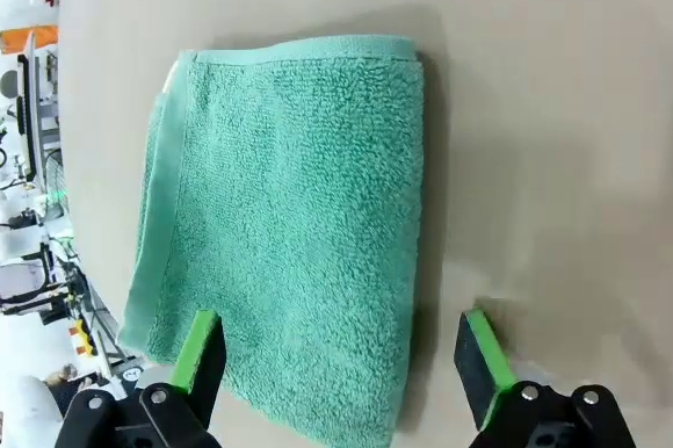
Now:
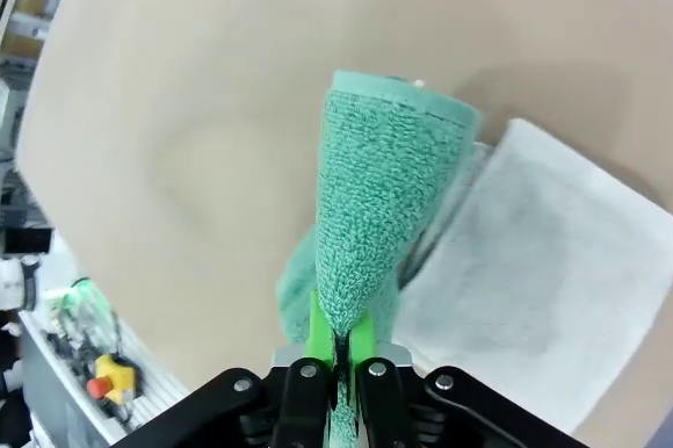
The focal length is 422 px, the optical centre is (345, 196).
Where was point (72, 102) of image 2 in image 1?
[100, 191]
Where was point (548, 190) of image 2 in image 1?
out of view
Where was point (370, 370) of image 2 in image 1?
on the gripper
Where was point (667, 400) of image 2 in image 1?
out of view
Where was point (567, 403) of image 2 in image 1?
out of view
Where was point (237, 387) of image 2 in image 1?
on the gripper
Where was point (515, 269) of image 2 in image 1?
out of view
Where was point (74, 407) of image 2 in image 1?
out of view
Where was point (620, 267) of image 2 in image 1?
out of view
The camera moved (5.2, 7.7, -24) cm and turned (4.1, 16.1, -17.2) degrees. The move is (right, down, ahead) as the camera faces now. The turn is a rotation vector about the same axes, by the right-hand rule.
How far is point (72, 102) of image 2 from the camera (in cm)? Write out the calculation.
Match in image 1: (100, 191)
Lens distortion: too large to triangulate
Depth ~ 62.8 cm
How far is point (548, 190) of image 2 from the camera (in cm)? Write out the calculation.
Match in image 1: out of view, so can't triangulate
Depth ~ 25.3 cm
